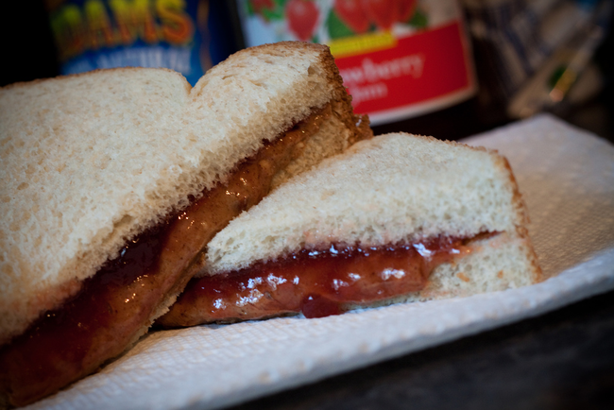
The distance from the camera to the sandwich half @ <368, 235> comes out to 0.201 metres.
